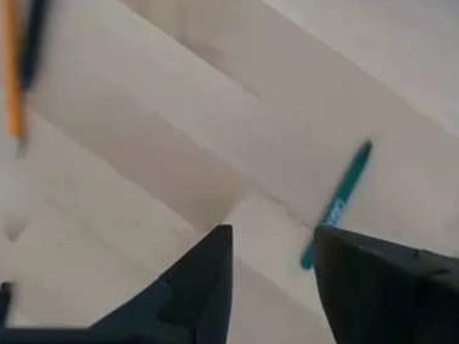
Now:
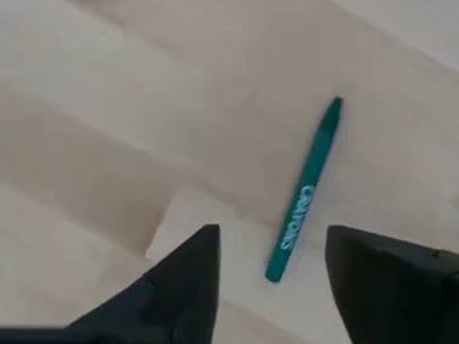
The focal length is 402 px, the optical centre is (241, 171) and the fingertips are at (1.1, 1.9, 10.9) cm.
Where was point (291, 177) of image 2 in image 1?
[328, 193]
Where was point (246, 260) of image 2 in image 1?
[288, 252]
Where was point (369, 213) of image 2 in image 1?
[384, 227]
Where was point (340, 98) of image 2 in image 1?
[370, 142]
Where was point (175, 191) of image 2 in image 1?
[241, 193]
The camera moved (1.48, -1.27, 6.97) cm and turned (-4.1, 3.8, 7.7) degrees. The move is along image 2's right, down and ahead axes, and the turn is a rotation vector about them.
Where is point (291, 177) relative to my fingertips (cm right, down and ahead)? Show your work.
Same point in image 1: (328, 193)
Lens distortion: small
With the camera's turn undone = (328, 193) rotated by (4.1, -3.8, -7.7) degrees = (301, 154)
Disparity in y = 154 - 177 = -23 px
Pixels from centre = 154 - 171 = -17 px
Depth = (focal length × move down - pixels from centre × move ahead) / disparity = (402 × (-1.27) - (-17) × 6.97) / (-23) = (-510.54 - (-118.49)) / (-23) = -392.05 / (-23) = 17.0 cm
Right of the camera = (x - centre x) × depth / focal length = (291 - 241) × 17.0 / 402 = 2.1 cm
Down from the camera = (y - centre y) × depth / focal length = (177 - 171) × 17.0 / 402 = 0.3 cm
Offset = (right, down, depth) - fingertips = (2.1, 0.3, 17.0) - (1.1, 1.9, 10.9) = (1.0, -1.6, 6.1) cm
Between the fingers? no
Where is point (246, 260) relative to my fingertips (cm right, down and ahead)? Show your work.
Same point in image 1: (288, 252)
Lens distortion: small
With the camera's turn undone = (288, 252) rotated by (4.1, -3.8, -7.7) degrees = (269, 217)
Disparity in y = 217 - 260 = -43 px
Pixels from centre = 217 - 171 = 46 px
Depth = (focal length × move down - pixels from centre × move ahead) / disparity = (402 × (-1.27) - 46 × 6.97) / (-43) = (-510.54 - 320.62) / (-43) = -831.16 / (-43) = 19.3 cm
Right of the camera = (x - centre x) × depth / focal length = (246 - 241) × 19.3 / 402 = 0.2 cm
Down from the camera = (y - centre y) × depth / focal length = (260 - 171) × 19.3 / 402 = 4.3 cm
Offset = (right, down, depth) - fingertips = (0.2, 4.3, 19.3) - (1.1, 1.9, 10.9) = (-0.9, 2.4, 8.4) cm
Between the fingers? no
